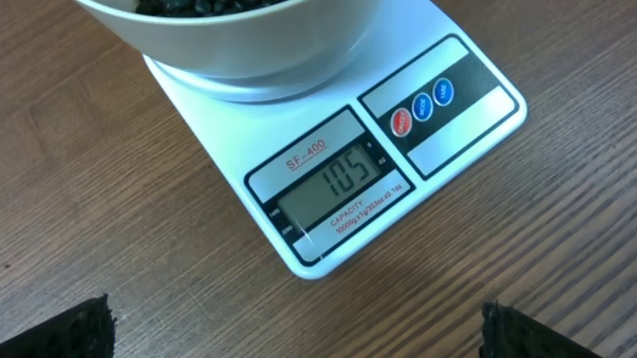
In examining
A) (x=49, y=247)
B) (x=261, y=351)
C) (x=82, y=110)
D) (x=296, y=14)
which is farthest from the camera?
(x=82, y=110)

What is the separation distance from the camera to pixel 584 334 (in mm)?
189

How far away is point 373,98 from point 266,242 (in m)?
0.095

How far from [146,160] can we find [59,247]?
6.7 cm

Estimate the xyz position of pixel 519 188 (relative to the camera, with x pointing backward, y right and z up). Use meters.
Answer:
(-0.213, 0.107, -0.005)

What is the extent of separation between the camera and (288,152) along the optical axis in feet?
0.657

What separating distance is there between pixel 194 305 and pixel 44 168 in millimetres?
125

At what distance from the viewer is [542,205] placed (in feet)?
0.688

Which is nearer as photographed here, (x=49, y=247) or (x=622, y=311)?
(x=622, y=311)

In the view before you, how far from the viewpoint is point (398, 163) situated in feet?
0.658

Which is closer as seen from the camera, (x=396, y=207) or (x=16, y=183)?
(x=396, y=207)

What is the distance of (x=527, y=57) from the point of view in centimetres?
23.8

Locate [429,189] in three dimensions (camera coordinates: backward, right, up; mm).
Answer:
(-198, 55, -5)

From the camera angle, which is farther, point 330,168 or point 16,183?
point 16,183

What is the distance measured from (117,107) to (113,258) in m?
0.093

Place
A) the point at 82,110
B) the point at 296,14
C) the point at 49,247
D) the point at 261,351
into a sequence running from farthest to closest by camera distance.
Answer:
the point at 82,110 > the point at 49,247 > the point at 261,351 > the point at 296,14

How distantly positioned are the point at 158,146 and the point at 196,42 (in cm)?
10.7

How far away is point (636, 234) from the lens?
0.667ft

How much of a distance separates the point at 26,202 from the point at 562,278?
0.963 feet

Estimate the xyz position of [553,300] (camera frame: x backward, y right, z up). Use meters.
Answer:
(-0.195, 0.115, -0.059)

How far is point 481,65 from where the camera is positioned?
214 mm

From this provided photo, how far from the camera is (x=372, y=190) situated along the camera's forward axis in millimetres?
197

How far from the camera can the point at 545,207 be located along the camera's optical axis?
209mm
